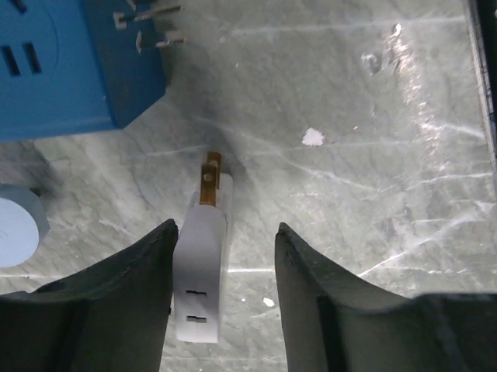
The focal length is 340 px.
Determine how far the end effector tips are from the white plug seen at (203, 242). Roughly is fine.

Roughly 0.04 m

